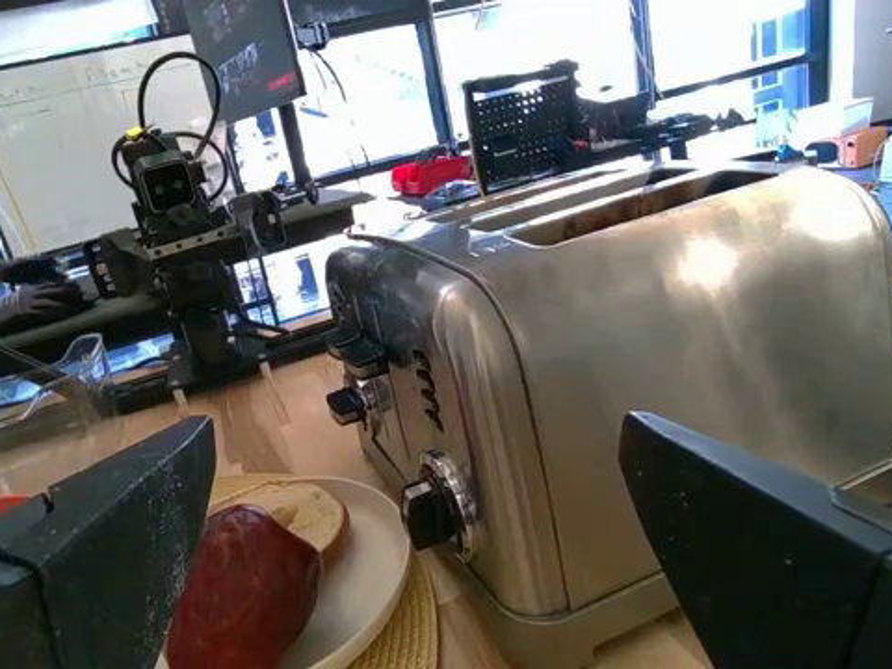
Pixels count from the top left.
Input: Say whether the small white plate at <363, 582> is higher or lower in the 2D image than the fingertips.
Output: lower
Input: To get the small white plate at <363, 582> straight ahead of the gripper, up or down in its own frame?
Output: down
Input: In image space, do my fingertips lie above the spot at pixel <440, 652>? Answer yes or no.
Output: yes
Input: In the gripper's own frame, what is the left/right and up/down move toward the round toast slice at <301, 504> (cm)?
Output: left by 5.5 centimeters, then down by 19.6 centimeters
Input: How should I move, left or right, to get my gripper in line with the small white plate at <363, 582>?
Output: left
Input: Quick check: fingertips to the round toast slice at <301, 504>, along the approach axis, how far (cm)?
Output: 24.9 centimeters
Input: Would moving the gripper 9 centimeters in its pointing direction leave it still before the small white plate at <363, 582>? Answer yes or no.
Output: yes
